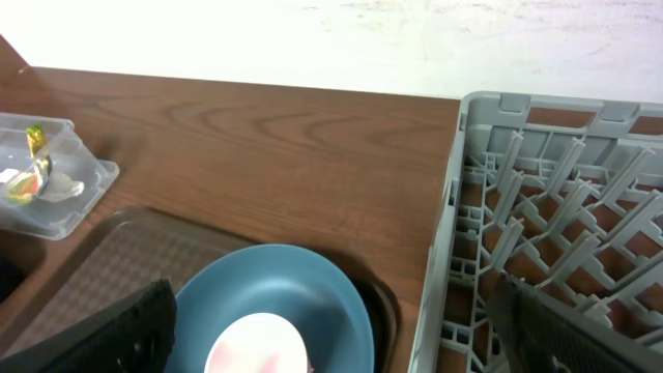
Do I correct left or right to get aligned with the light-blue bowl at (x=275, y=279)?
left

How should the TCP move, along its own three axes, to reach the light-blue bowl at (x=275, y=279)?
left: 5.7 cm, then down: 16.5 cm, then forward: 20.8 cm

